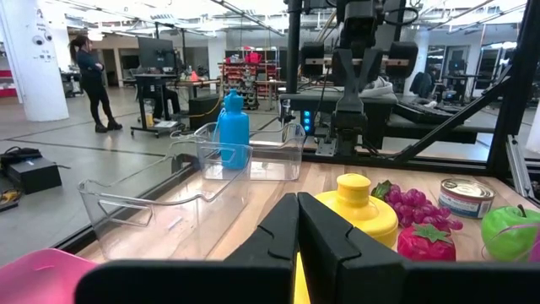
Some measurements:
Operator: how much to nudge the hand left or right for the red strawberry
In mm, please. Roughly is fine.
Robot: Right: 166 mm
Operator: Is the green apple less than 180 mm from where the fingers end? (yes/no)
Robot: No
Operator: In the end effector frame, what up/down move lines me up with the red strawberry, in mm? Roughly is fine.
Robot: Down: 149 mm
Operator: Distance from the jaw tips to the red strawberry along the approach axis, in mm? Roughly is fine.
Robot: 165 mm
